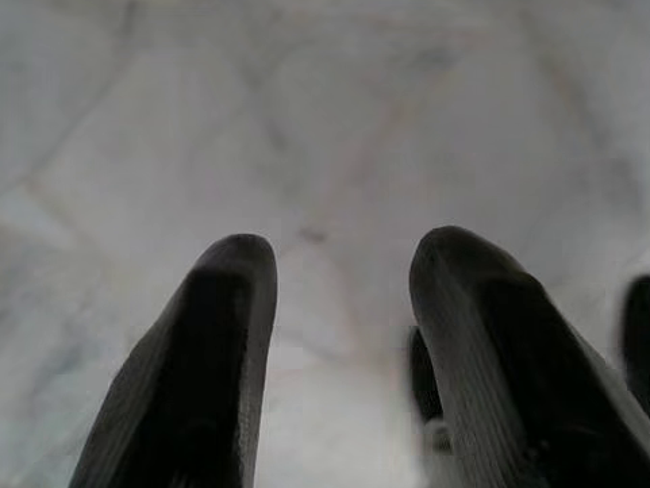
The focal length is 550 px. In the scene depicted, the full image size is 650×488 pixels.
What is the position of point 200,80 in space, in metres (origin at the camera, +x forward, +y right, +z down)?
(0.752, -0.174, -0.228)

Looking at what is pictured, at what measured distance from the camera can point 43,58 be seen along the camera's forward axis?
792 mm

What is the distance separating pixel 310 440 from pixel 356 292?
191 millimetres

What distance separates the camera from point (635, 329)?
0.64 metres

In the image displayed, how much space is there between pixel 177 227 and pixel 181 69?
230mm

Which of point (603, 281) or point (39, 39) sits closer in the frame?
point (603, 281)

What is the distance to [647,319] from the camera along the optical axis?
62.8 centimetres

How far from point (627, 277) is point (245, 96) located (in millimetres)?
520

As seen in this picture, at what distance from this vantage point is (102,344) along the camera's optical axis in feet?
2.33

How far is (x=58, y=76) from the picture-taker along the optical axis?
31.10 inches

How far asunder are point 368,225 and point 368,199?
0.03 metres

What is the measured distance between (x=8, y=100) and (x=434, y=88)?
2.039 feet

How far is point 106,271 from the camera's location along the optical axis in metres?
0.72

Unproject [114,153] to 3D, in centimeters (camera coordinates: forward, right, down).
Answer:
(76.8, -30.0, -12.9)

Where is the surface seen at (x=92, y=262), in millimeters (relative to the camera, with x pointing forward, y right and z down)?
(731, -312, 25)

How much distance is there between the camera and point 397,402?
675 mm

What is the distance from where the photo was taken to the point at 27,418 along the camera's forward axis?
0.73 meters

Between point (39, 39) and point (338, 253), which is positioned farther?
point (39, 39)

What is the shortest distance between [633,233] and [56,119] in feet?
2.58

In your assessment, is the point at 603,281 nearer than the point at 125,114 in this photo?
Yes

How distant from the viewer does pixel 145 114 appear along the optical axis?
0.77 meters
